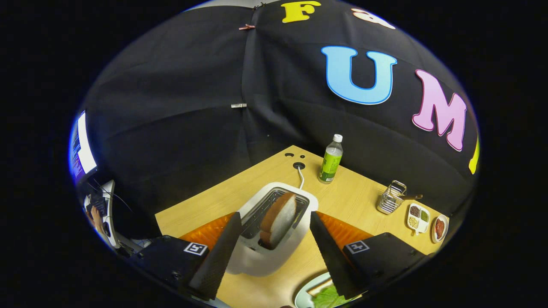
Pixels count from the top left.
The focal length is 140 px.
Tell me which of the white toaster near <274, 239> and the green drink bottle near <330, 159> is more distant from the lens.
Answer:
The green drink bottle
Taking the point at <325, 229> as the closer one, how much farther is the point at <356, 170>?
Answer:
52.1 cm
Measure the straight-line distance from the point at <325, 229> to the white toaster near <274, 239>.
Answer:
9.2 cm
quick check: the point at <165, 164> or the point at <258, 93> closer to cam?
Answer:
The point at <165, 164>
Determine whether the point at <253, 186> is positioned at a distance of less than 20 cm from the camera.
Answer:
No
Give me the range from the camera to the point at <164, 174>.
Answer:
57.9 cm
